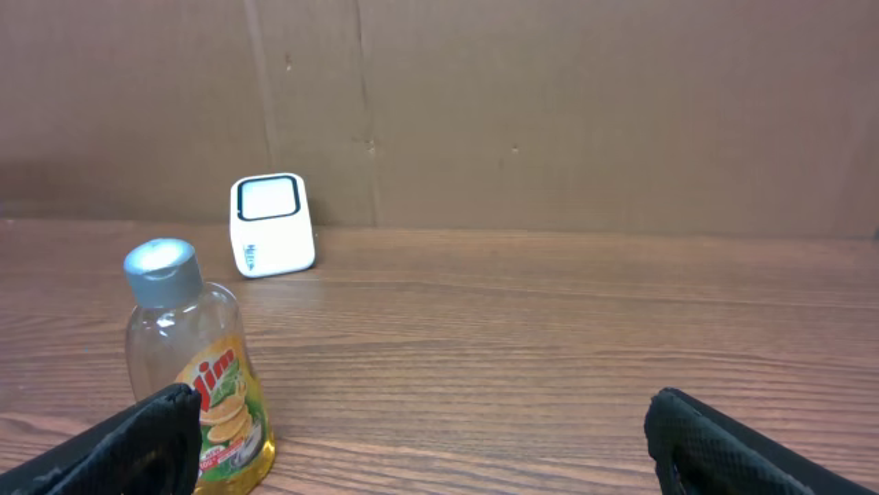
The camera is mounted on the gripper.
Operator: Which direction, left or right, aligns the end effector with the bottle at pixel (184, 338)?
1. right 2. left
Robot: 2
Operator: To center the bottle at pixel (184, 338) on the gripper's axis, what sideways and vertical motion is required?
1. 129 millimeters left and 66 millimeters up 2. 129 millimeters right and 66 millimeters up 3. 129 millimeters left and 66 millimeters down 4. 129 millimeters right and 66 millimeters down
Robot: 3
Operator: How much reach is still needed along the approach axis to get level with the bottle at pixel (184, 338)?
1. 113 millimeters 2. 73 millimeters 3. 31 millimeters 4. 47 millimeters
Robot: 1
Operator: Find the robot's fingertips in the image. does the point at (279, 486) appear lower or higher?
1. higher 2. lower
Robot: 2
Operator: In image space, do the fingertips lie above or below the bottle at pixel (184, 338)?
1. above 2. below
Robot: 2
